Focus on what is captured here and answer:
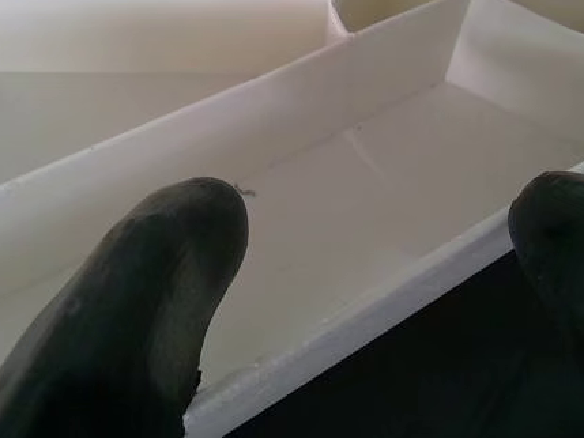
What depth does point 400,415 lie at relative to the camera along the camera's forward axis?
0.408 feet

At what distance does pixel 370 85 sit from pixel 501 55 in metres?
0.044

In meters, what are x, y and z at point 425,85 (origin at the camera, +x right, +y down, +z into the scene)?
(0.045, -0.046, 0.183)

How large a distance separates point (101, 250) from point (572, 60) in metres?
0.145

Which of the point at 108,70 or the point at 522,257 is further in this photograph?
the point at 108,70

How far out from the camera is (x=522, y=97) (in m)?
0.174

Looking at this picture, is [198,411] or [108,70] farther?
[108,70]

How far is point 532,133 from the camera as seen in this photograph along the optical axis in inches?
6.72

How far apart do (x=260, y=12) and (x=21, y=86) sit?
8.4 centimetres

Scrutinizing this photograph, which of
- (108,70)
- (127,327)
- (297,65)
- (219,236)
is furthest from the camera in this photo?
(108,70)

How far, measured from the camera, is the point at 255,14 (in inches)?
6.78

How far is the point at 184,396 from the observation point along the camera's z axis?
0.252 ft

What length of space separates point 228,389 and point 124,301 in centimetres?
3.5

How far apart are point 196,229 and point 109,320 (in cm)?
2.2

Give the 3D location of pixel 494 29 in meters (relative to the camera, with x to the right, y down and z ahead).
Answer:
(0.062, -0.058, 0.161)

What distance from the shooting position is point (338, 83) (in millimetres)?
156

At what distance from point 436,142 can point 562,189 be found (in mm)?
93

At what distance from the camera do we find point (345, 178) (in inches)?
6.59

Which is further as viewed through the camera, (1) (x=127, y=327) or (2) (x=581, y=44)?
(2) (x=581, y=44)

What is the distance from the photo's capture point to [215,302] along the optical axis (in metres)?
0.092

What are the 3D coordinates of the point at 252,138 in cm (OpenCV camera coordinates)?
(-1.1, -2.3, 15.9)

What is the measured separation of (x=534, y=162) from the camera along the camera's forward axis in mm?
163

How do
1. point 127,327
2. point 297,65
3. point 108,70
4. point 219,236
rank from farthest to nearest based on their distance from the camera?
point 108,70
point 297,65
point 219,236
point 127,327
